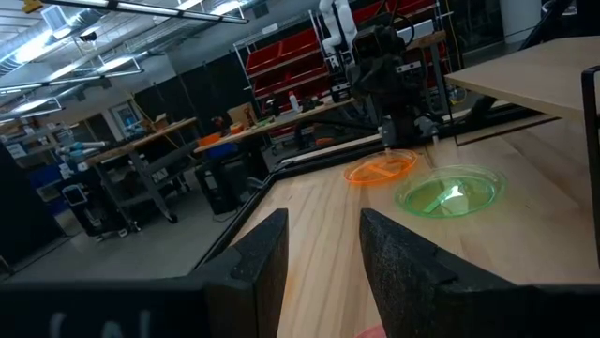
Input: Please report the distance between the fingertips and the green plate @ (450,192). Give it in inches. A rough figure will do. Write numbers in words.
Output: seventeen inches
